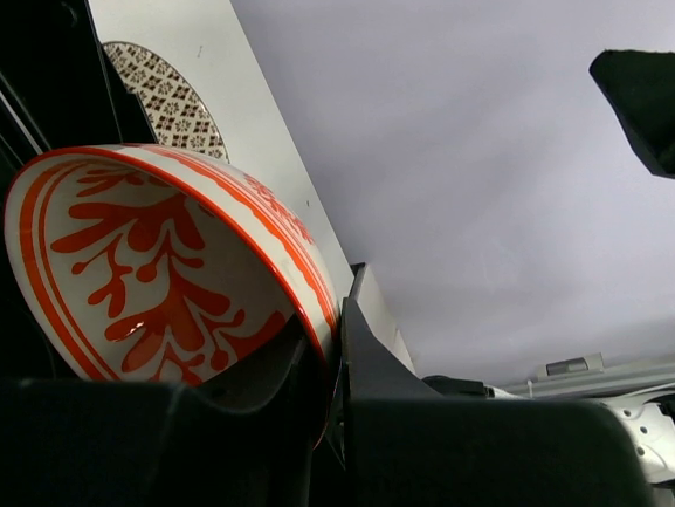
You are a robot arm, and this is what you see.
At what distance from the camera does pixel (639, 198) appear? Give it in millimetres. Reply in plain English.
Pixel (639, 198) sits 572 millimetres from the camera.
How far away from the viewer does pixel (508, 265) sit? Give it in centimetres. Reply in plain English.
The range from the camera to pixel (508, 265) is 66 centimetres.
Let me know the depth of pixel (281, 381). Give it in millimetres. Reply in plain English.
The camera is separated from pixel (281, 381) by 79 millimetres.
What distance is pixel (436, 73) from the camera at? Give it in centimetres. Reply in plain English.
Measured from the camera, pixel (436, 73) is 54 centimetres away.
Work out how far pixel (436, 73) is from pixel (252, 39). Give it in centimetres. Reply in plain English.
From pixel (436, 73) to pixel (252, 39) it is 23 centimetres.
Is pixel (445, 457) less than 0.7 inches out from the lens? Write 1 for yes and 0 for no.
0
